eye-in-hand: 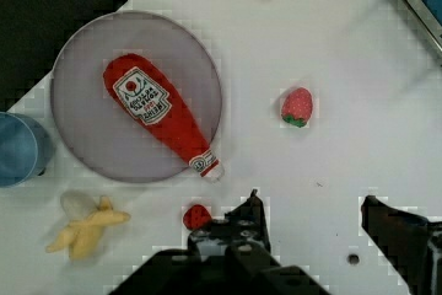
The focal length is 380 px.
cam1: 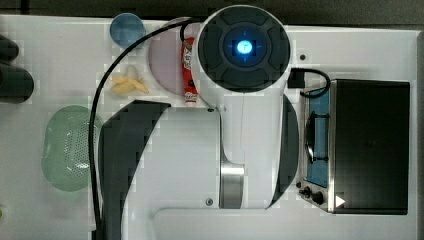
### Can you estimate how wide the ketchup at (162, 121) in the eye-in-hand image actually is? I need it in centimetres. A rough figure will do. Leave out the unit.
6

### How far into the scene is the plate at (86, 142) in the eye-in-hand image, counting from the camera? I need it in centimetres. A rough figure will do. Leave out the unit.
53

